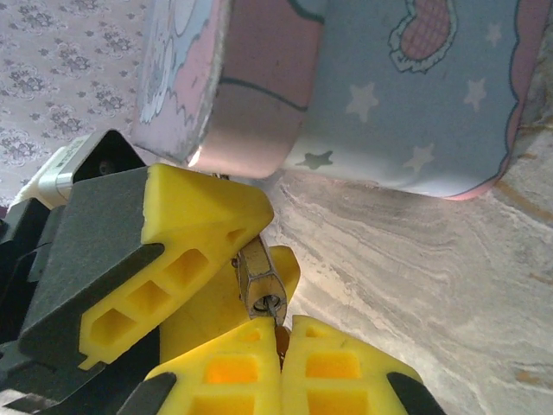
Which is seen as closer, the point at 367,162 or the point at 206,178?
the point at 367,162

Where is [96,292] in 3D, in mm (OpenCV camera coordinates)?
(-43, 20, 80)

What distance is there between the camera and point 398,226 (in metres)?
0.108

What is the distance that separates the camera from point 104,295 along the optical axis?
0.081 meters

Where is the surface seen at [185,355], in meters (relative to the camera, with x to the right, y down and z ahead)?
(-0.020, 0.031, 0.071)

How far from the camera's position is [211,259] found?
95mm

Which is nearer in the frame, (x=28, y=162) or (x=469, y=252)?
(x=469, y=252)

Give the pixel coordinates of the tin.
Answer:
[415,95]

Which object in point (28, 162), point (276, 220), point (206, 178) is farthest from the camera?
point (28, 162)

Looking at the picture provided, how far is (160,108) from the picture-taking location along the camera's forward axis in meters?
0.089

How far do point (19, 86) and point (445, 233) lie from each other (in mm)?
723

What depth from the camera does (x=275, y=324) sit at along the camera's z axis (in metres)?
0.086

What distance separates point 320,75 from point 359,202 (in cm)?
8.0

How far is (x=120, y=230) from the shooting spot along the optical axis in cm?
8.9

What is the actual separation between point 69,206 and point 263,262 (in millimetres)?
65

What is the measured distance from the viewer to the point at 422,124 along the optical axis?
0.064 metres

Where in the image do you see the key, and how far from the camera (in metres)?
(271, 309), 0.100 metres

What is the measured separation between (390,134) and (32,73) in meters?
0.725

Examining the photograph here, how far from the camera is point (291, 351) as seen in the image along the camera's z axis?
7.1cm
